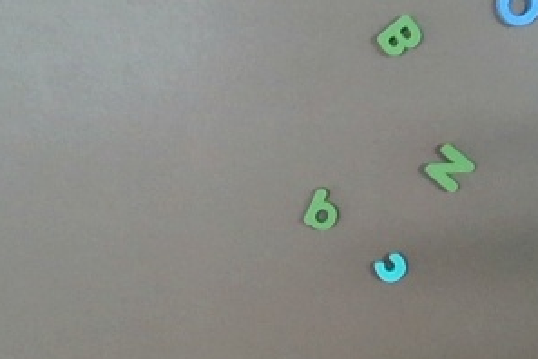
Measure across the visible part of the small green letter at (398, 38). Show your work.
Physical size ≈ 3.4 cm
Opposite edges: (385, 52), (416, 21)
Size in the image = √((416 - 385)² + (52 - 21)²) = 44 px
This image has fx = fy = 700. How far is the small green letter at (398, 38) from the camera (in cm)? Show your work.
Distance from the camera = focal length × physical size / size in the image = 700 × 3.4 / 44 = 54.1 cm
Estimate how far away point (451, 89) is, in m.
0.570
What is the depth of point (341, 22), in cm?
56.2
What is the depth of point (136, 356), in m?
0.616
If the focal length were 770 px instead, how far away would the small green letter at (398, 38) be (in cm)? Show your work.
Distance from the camera = focal length × physical size / size in the image = 770 × 3.4 / 44 = 59.5 cm
